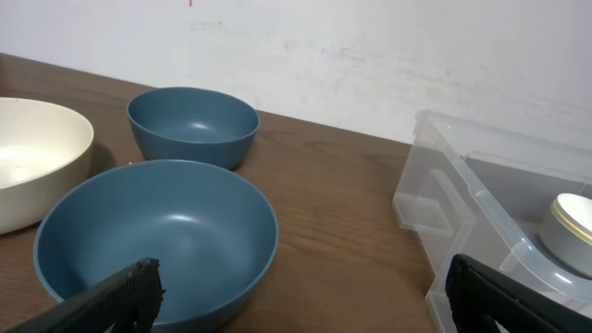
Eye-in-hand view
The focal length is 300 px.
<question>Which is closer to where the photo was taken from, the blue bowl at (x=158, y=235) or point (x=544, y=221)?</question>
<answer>blue bowl at (x=158, y=235)</answer>
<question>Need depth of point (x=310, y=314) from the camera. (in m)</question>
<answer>0.26</answer>
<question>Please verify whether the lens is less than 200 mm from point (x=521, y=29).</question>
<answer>no</answer>
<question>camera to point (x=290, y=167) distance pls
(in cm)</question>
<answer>45</answer>
